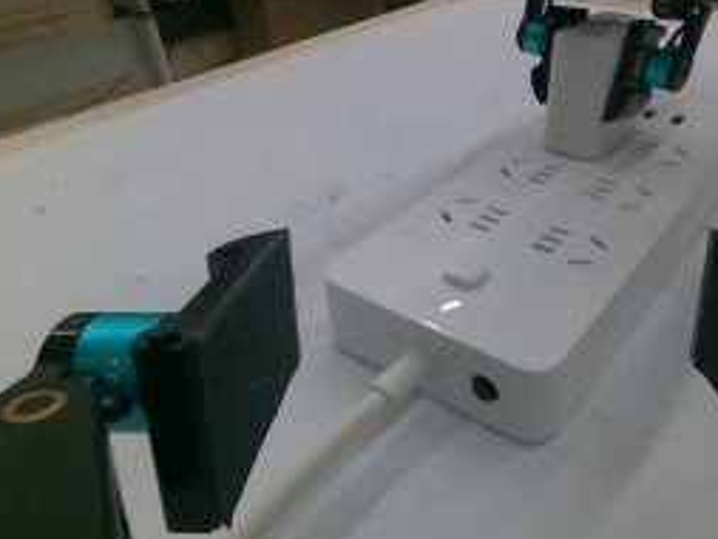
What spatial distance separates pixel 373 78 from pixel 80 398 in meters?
0.417

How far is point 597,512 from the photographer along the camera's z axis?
15.5cm

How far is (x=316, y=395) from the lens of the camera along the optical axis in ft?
0.668

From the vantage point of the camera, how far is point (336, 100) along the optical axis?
1.388 ft

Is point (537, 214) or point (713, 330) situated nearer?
point (713, 330)

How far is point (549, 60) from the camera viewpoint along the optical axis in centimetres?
25.4

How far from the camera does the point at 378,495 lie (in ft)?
0.558

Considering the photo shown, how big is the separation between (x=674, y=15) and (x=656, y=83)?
25 mm

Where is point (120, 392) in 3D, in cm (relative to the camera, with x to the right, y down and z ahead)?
(-3.0, 1.6, 8.4)

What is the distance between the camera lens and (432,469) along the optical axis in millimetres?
174

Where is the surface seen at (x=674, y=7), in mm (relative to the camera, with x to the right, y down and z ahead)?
(118, -99, 216)

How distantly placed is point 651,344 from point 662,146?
0.102m

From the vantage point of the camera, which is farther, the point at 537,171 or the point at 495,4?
the point at 495,4

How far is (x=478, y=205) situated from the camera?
0.755ft

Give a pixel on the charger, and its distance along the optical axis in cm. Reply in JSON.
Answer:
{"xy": [591, 100], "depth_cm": 23.8}

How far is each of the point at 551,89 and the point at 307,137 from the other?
0.170 meters

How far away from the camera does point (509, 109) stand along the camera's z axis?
1.252 feet
